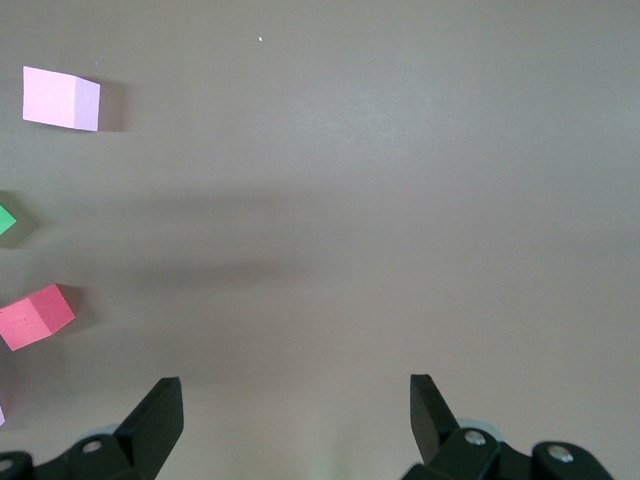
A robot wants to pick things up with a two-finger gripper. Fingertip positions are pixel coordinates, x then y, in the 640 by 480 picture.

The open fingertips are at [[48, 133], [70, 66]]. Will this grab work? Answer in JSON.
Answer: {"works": true}

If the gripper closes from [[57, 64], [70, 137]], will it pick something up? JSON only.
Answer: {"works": true}

